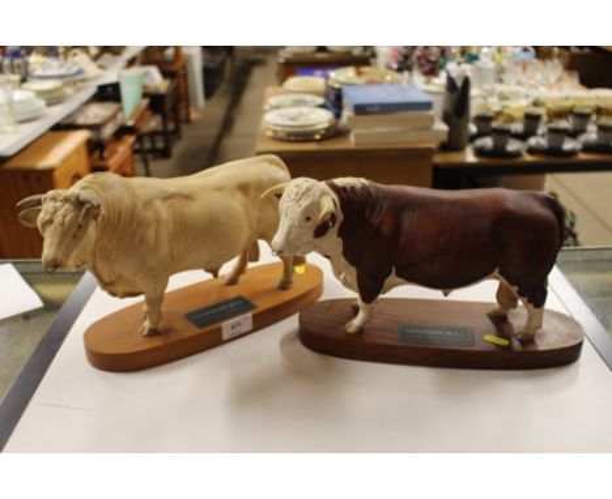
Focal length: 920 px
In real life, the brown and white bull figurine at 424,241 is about 10.8 inches long.
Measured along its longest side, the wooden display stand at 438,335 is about 11.6 inches.
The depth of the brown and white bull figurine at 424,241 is 36.0 inches.
